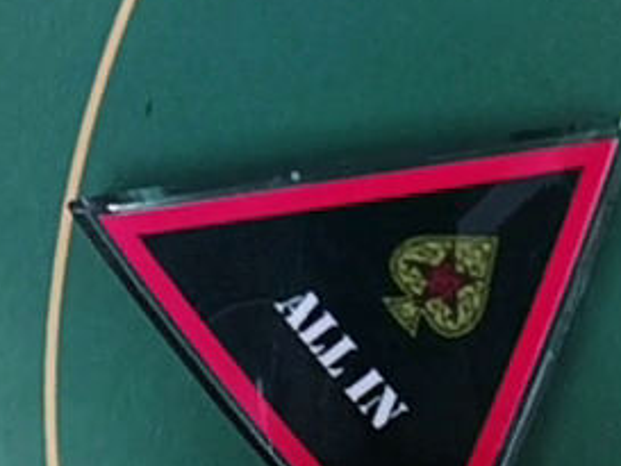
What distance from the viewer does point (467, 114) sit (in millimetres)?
97

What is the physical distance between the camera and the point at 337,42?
0.323 ft

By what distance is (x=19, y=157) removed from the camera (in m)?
0.10

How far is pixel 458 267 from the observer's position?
91mm

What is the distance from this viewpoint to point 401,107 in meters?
0.10

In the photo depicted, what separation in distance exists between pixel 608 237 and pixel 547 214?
12 millimetres

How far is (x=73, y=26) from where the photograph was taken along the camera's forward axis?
0.334 ft

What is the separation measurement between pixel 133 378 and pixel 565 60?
70 millimetres

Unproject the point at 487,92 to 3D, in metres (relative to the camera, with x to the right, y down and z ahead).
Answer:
(0.022, -0.018, 0.097)

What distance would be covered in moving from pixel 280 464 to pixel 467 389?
0.03 m

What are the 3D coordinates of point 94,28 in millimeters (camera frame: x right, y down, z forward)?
(-30, -27, 101)

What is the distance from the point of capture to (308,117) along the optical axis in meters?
0.10

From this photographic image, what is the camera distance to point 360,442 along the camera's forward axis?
3.65 inches

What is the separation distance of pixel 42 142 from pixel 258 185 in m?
0.03

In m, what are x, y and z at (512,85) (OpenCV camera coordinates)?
(0.026, -0.019, 0.097)

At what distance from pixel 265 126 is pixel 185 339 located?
0.03 m

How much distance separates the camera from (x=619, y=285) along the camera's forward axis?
9.6 cm

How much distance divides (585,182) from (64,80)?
0.07 m
